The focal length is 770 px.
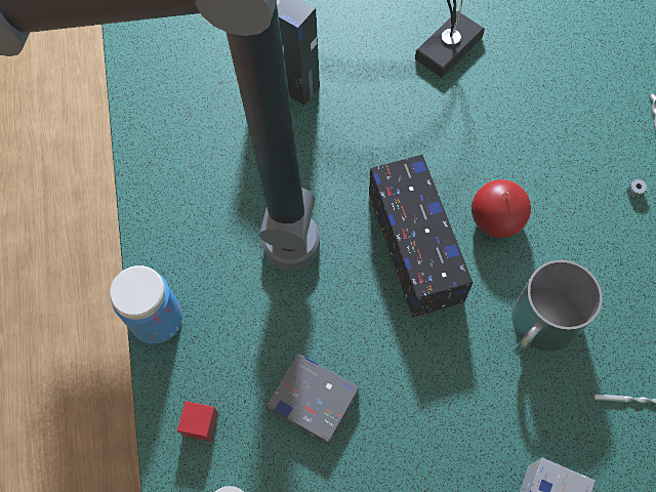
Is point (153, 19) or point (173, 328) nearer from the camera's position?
point (173, 328)

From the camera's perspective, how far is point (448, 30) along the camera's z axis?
1.160m

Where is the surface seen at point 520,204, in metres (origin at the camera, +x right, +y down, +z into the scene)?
(0.250, -0.054, 1.001)

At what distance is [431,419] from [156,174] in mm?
513

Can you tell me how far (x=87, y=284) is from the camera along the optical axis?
5.997 feet

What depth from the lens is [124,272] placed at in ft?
3.036

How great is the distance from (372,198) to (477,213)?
145 millimetres

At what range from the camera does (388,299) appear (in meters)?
1.023

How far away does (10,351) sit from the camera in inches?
69.54

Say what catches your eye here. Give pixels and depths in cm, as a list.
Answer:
- box (313,399): 94.6 cm
- jar (146,304): 90.8 cm
- gear (637,189): 106.2 cm
- mug (559,303): 101.2 cm

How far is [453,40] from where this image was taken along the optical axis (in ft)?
3.782

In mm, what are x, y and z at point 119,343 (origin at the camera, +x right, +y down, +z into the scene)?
(-479, 225, 1768)

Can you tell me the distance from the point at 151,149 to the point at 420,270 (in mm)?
442

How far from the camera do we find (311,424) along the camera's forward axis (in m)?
0.934

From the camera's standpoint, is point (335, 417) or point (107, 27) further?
point (107, 27)

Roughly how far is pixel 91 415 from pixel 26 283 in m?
0.370

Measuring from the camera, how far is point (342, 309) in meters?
1.019

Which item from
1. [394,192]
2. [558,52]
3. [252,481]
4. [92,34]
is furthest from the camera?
[92,34]
